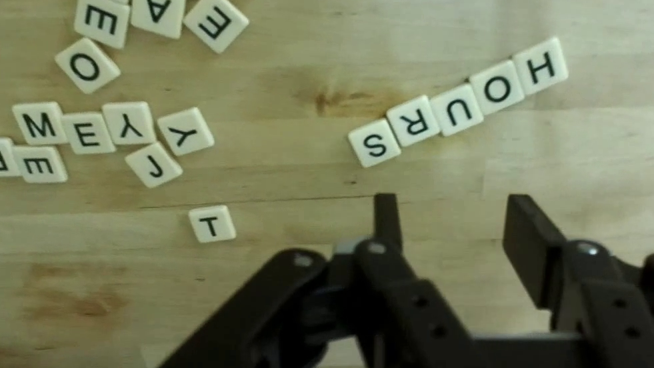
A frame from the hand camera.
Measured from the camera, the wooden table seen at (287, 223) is 0.25m away.
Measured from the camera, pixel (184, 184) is 0.24m away.
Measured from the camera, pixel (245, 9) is 0.19m away.
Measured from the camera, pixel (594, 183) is 0.22m away.
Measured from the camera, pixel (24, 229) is 0.26m away.
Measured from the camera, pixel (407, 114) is 0.21m away.
